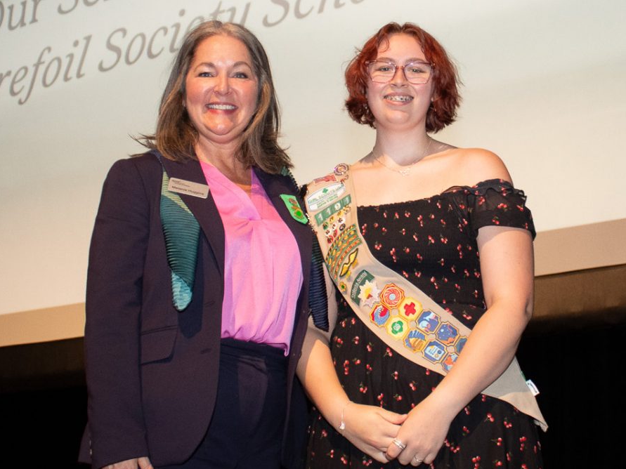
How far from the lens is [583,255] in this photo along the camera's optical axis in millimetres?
2550

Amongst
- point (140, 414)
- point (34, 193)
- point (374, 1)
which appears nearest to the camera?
point (140, 414)

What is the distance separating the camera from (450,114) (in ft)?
7.02

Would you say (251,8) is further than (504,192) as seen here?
Yes

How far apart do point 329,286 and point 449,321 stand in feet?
0.85

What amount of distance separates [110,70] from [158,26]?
20 centimetres

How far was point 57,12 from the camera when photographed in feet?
12.0

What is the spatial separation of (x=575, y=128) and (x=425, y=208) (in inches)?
30.6

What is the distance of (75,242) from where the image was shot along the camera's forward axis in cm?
338

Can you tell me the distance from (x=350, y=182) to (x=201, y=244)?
0.30 m

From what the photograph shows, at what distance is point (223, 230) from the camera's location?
1.97 meters

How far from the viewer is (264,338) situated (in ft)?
6.47

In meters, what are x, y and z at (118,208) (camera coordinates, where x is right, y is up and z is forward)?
(-0.32, 0.04, 1.93)

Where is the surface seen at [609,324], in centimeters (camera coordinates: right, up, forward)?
(66, -20, 252)

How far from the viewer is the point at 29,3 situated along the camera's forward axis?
3735mm

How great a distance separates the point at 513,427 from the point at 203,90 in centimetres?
81

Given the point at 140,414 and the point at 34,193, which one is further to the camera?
the point at 34,193

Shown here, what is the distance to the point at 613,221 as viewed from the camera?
251 cm

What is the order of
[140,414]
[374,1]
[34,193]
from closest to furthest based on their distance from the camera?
[140,414] < [374,1] < [34,193]

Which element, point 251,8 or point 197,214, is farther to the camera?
point 251,8

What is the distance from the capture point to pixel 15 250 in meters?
3.50

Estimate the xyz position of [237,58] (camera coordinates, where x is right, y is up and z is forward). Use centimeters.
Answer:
(-14, 32, 211)

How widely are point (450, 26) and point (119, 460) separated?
57.2 inches
